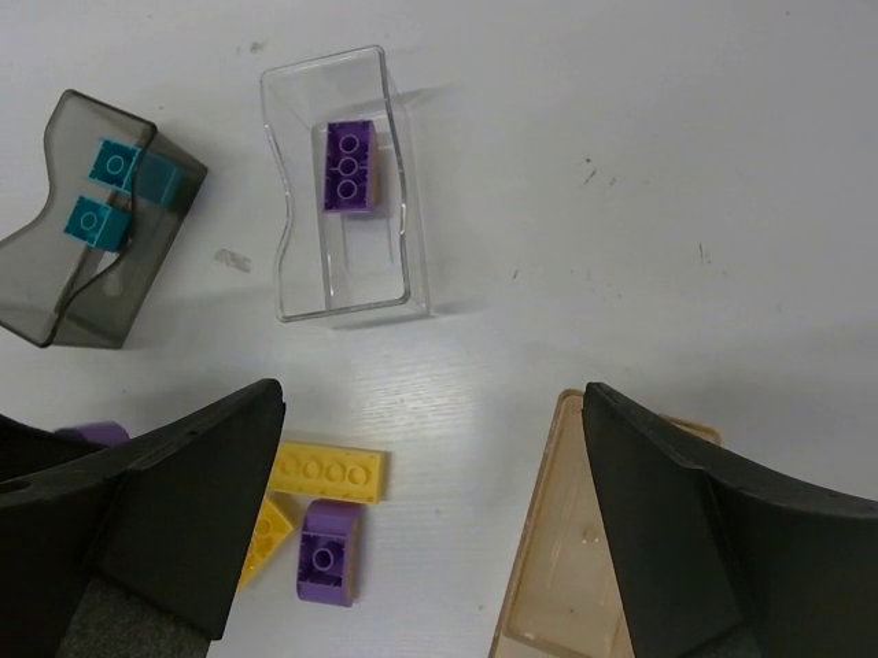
The gripper's remaining advance to be level with the loose purple brick @ column 327, row 551 is 1 inch.
Seen from the wrist camera, the loose purple brick @ column 327, row 551 is offset from the fingertips by 3 inches to the left.
Measured at the fingertips, my distance to the tan tray @ column 576, row 576 is 9 inches.
